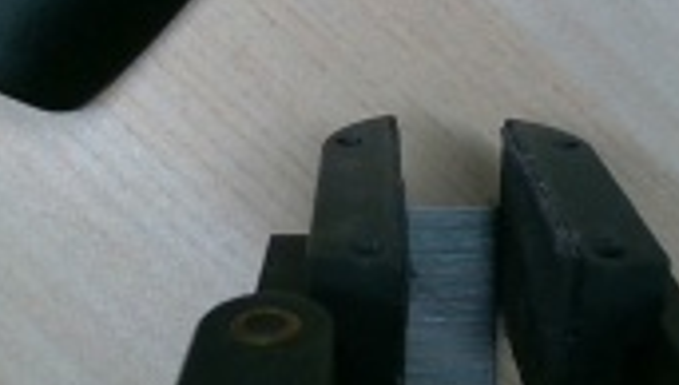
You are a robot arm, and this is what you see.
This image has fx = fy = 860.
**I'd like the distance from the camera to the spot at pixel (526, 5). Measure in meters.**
0.110 m

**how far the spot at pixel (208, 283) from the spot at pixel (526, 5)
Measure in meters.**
0.056 m

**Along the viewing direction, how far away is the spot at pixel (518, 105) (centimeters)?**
11.2 cm

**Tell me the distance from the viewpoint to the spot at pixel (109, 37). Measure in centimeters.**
10.7 cm

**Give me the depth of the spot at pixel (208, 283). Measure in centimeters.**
11.7 cm

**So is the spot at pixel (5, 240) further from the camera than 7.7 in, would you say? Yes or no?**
no

